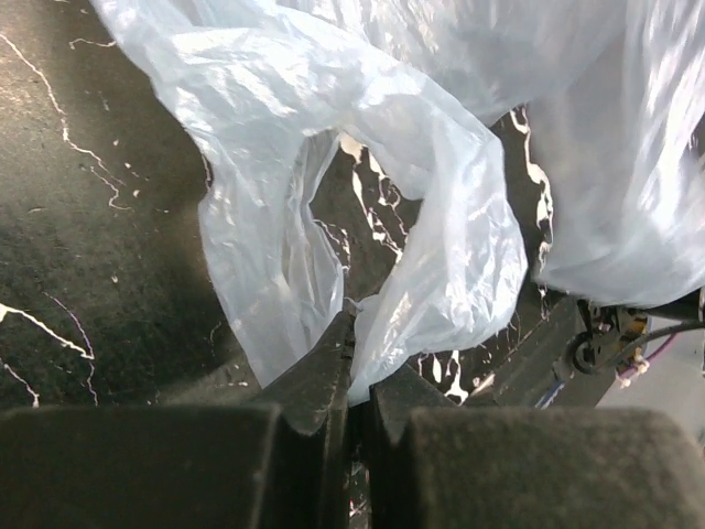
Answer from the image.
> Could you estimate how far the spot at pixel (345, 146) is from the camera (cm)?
Estimated at 21.4 cm.
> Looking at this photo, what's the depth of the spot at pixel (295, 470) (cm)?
I'd estimate 4.8 cm.
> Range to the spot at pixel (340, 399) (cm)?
About 8.5 cm.
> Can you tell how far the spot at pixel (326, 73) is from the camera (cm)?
About 13.5 cm.
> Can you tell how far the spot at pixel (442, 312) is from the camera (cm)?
Its depth is about 10.2 cm.
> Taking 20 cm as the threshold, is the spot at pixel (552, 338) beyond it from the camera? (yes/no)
Yes
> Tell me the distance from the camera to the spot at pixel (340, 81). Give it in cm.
The camera is 13.4 cm from the spot at pixel (340, 81).
